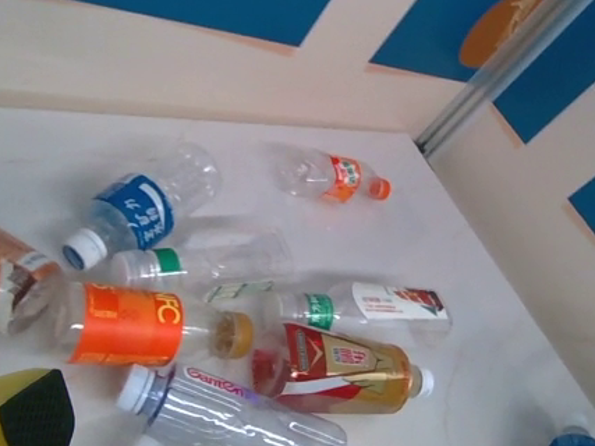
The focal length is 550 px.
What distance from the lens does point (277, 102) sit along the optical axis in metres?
0.73

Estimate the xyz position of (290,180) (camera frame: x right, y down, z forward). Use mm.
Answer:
(-8, -53, 676)

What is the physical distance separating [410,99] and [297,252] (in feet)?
1.24

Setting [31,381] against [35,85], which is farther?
[35,85]

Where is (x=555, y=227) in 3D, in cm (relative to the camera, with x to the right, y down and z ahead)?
(40.6, 0.8, 83.9)

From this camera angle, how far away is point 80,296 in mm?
394

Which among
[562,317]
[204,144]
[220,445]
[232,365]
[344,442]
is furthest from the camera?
[562,317]

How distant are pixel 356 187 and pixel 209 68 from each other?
0.23m

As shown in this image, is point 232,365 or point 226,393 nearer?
point 226,393

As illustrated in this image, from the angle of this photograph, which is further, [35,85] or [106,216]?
[35,85]

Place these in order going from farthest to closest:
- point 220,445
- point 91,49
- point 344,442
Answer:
1. point 91,49
2. point 344,442
3. point 220,445

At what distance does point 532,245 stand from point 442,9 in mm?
407

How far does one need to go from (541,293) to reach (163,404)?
2.199 feet

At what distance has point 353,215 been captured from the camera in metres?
0.73

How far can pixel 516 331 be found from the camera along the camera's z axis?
760mm

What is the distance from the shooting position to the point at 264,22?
60.2cm

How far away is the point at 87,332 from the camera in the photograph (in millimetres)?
387

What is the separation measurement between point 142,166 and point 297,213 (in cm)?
19.0

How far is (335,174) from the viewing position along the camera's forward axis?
66.6cm

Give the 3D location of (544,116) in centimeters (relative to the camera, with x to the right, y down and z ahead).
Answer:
(39.3, -17.0, 84.1)

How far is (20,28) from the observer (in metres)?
0.49

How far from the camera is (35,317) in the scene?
0.40 m

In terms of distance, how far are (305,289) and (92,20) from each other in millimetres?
341
